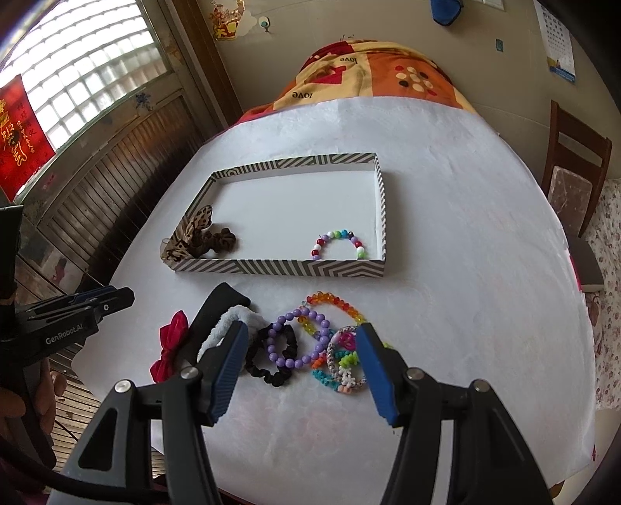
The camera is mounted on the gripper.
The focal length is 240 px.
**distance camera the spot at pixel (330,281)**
Approximately 280 mm.

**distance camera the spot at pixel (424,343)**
Approximately 212 mm.

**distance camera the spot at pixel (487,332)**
Approximately 195 mm.

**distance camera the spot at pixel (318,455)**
Approximately 175 mm.

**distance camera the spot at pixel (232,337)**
Approximately 96 mm.

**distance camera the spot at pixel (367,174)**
Approximately 376 mm.

